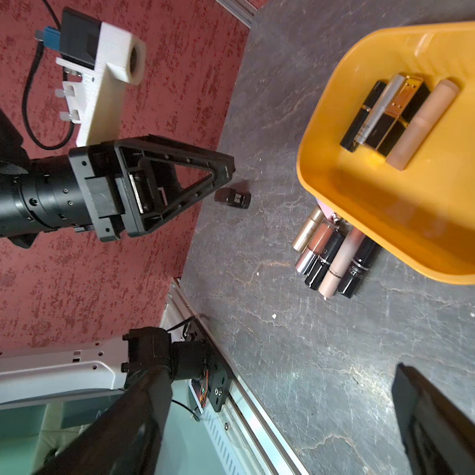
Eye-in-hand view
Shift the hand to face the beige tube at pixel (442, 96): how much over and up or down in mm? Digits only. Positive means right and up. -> 153, 83
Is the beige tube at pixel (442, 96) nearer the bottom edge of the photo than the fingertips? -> no
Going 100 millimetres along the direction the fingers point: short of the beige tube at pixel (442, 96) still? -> yes
